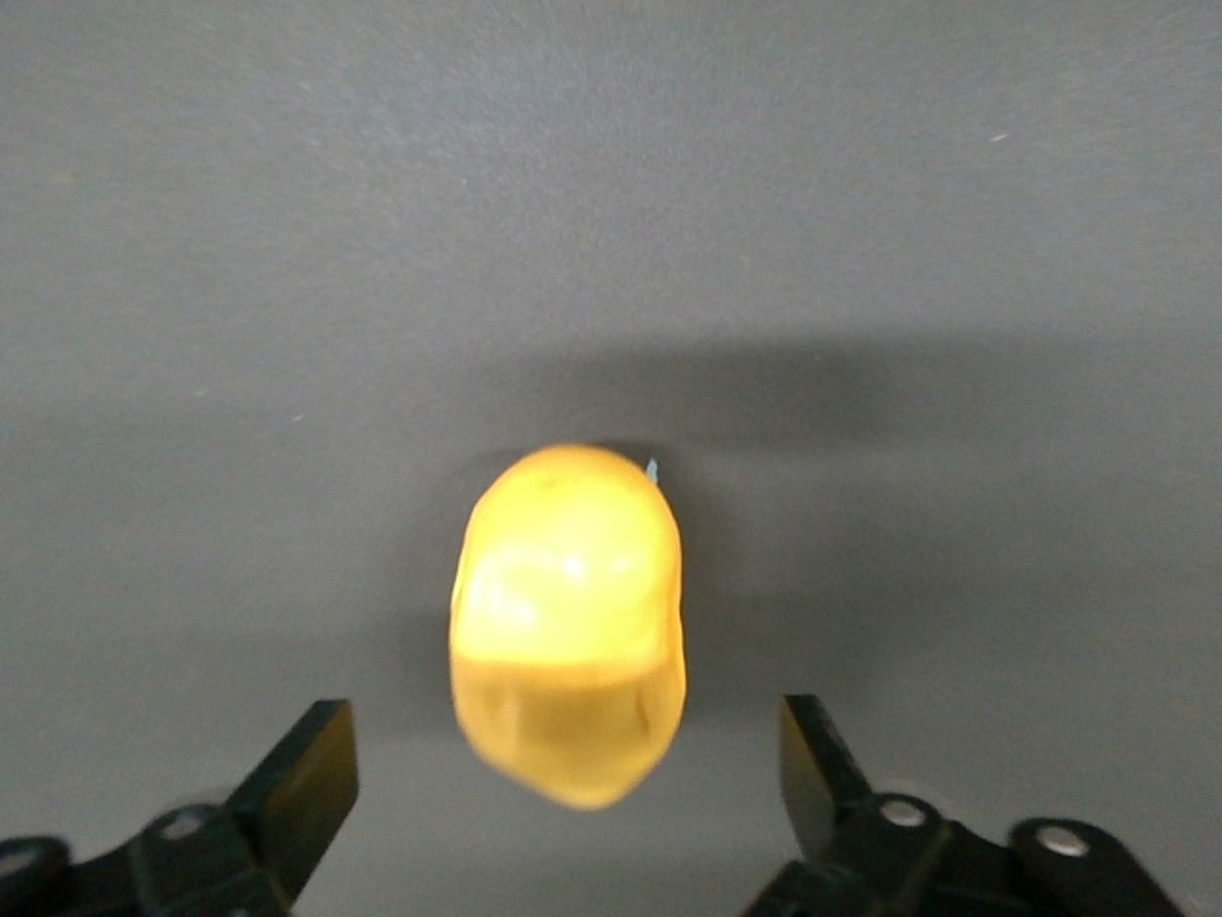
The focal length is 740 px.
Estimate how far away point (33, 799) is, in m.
0.220
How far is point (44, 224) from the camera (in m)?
0.178
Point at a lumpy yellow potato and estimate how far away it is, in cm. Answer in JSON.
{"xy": [566, 631], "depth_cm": 15.5}
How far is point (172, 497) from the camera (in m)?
0.195
